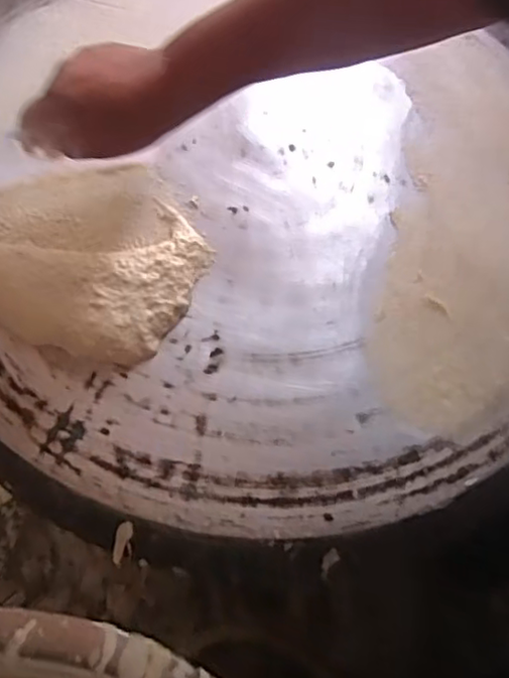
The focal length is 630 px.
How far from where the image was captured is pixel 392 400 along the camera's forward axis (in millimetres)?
489

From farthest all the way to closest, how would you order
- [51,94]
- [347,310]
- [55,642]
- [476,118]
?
[476,118]
[347,310]
[55,642]
[51,94]

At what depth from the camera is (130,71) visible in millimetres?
353

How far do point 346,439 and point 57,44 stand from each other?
46.2 centimetres

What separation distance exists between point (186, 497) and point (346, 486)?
0.107 m

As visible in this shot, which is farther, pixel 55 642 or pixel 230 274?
pixel 230 274

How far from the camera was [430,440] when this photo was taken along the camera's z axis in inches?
19.06

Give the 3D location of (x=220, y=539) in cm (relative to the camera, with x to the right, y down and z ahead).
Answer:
(-2.4, 12.2, 45.7)

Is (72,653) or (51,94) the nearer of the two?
(51,94)

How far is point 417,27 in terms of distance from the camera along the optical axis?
32.8 cm

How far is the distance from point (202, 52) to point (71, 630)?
370 millimetres

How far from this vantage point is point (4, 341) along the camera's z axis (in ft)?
1.562

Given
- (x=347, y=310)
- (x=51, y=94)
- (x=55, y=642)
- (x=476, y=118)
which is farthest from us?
(x=476, y=118)

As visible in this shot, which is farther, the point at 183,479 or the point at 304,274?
the point at 304,274

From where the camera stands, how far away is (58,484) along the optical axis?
454 mm

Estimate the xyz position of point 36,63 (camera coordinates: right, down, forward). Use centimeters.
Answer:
(-21.9, -27.7, 58.0)

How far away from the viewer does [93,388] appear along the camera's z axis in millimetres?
470

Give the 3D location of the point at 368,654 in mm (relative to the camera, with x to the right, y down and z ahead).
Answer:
(156, 424, 1050)

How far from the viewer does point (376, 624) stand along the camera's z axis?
3.518ft

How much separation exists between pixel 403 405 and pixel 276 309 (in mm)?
113

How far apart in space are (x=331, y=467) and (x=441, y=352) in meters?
0.123

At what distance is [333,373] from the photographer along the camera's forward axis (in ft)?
1.604

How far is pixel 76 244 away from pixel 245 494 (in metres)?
0.226
